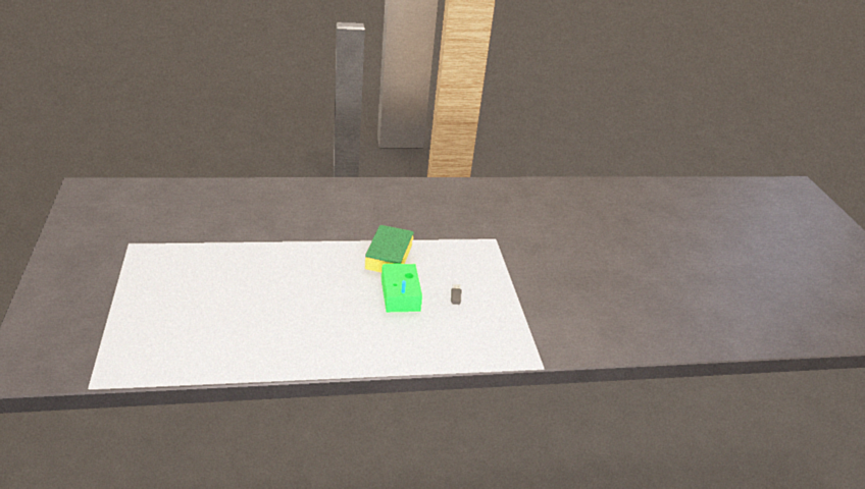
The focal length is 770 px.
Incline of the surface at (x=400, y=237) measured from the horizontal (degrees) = 0°
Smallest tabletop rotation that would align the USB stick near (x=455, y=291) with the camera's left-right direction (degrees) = 88°
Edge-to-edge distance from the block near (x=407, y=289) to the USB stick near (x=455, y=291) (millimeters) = 46 mm
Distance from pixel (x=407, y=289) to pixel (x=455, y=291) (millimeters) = 81 mm
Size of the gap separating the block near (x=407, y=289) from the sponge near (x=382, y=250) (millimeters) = 5 mm
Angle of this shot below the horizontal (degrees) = 35°
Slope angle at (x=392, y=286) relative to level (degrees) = 0°
